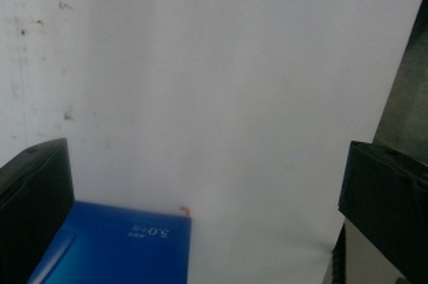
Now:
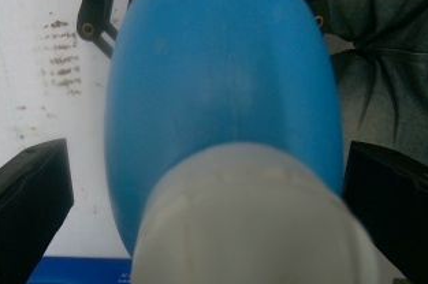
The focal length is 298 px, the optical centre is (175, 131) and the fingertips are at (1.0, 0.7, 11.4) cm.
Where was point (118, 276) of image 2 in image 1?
[128, 228]
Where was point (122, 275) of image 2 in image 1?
[133, 227]
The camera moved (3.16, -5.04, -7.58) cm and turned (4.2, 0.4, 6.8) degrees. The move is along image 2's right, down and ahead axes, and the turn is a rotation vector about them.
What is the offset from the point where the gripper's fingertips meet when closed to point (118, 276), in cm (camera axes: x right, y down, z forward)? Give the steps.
Match in image 1: (128, 228)
Lens distortion: small
Corrected for the turn = (128, 228) rotated by (-4.2, -0.4, -6.8) degrees = (138, 258)
Parallax in x = 138 - 118 = 20 px
Pixels from centre = 138 - 175 = -37 px
Depth = (focal length · move right - pixels from centre · move ahead) / parallax = (298 · 3.16 - (-37) · (-7.58)) / 20 = (941.68 - 280.46) / 20 = 661.22 / 20 = 33.1 cm
Right of the camera ≈ -6.4 cm
Down from the camera ≈ 16.3 cm
From the fingertips = (right, down, depth) - fingertips = (-6.4, 16.3, 33.1) - (1.0, 0.7, 11.4) = (-7.4, 15.6, 21.7) cm
Between the fingers? no
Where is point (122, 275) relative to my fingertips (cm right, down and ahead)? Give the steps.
Match in image 1: (133, 227)
Lens distortion: small
Corrected for the turn = (133, 227) rotated by (-4.2, -0.4, -6.8) degrees = (143, 256)
Parallax in x = 143 - 122 = 21 px
Pixels from centre = 143 - 175 = -32 px
Depth = (focal length · move right - pixels from centre · move ahead) / parallax = (298 · 3.16 - (-32) · (-7.58)) / 21 = (941.68 - 242.56) / 21 = 699.12 / 21 = 33.3 cm
Right of the camera = (x - centre x) · depth / focal length = (122 - 175) · 33.3 / 298 = -5.9 cm
Down from the camera = (y - centre y) · depth / focal length = (275 - 131) · 33.3 / 298 = 16.1 cm
From the fingertips = (right, down, depth) - fingertips = (-5.9, 16.1, 33.3) - (1.0, 0.7, 11.4) = (-6.9, 15.4, 21.9) cm
Between the fingers? no
